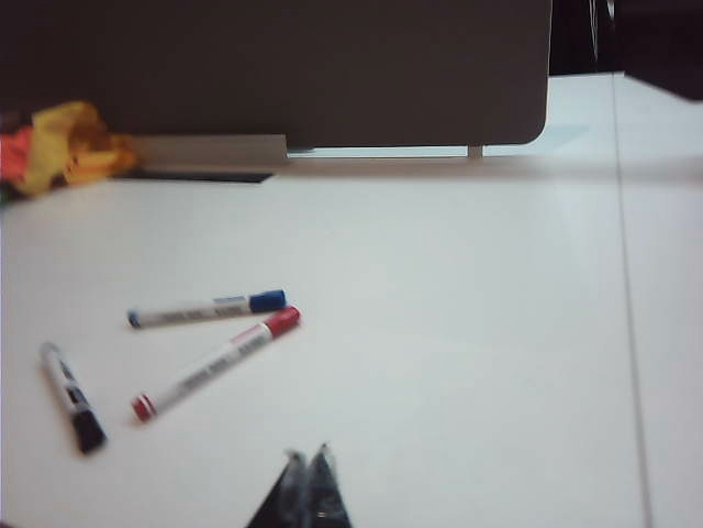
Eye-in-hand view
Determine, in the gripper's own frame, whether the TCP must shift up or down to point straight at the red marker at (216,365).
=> down
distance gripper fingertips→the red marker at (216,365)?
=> ~12.0 inches
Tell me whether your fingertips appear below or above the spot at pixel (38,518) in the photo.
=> above
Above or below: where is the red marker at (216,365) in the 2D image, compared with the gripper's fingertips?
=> above
